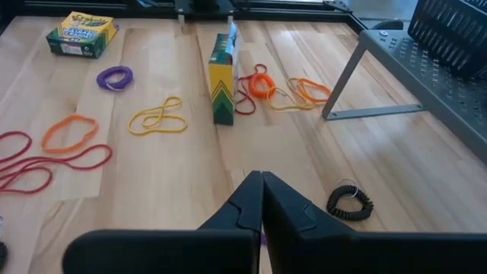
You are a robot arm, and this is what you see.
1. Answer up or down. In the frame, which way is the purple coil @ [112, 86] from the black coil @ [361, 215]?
up
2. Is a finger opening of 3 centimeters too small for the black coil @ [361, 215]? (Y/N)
Y
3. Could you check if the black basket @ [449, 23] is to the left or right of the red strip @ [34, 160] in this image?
right
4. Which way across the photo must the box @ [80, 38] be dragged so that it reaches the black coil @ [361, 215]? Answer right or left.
right
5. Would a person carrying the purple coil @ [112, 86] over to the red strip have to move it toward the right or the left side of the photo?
left
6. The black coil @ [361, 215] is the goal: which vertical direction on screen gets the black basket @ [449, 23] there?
down
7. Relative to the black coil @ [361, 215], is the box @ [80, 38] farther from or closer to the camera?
farther
